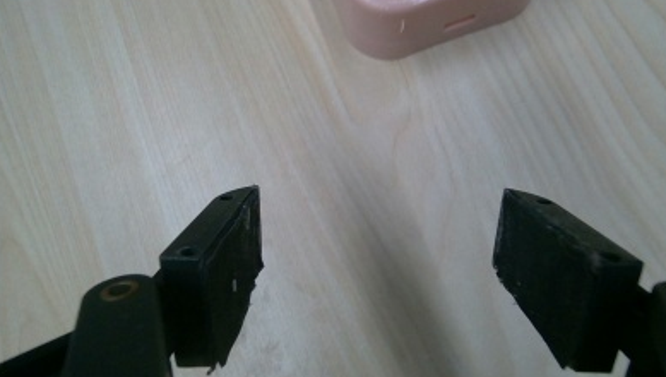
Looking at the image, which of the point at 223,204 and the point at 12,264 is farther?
the point at 12,264

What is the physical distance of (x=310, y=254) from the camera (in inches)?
5.98

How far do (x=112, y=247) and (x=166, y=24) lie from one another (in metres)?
0.104

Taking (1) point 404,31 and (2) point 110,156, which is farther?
(2) point 110,156

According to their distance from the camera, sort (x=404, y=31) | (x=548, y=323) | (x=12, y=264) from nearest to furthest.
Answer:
(x=548, y=323), (x=404, y=31), (x=12, y=264)

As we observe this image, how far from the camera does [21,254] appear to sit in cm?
16.4

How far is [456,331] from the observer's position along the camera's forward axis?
5.59 inches

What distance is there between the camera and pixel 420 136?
0.505ft

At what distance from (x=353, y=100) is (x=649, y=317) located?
0.123 meters

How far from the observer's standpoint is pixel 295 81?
16.3 cm

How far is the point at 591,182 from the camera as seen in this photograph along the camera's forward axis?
144 millimetres

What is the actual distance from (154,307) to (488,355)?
0.126 meters

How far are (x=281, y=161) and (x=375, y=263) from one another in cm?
5.7

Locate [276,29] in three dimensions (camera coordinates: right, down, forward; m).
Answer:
(-0.025, -0.072, 0.168)

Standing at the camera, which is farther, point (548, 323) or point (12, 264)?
point (12, 264)

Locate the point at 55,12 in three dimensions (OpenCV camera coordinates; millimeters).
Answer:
(-134, -85, 181)

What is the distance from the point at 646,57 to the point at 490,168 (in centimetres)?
8.0

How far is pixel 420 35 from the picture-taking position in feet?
0.472

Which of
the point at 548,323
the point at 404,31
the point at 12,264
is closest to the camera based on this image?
the point at 548,323

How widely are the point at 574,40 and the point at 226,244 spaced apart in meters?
0.163

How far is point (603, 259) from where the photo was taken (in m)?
0.064

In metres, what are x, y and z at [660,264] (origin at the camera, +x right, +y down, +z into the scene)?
(0.124, 0.029, 0.138)

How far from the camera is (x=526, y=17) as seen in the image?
156mm
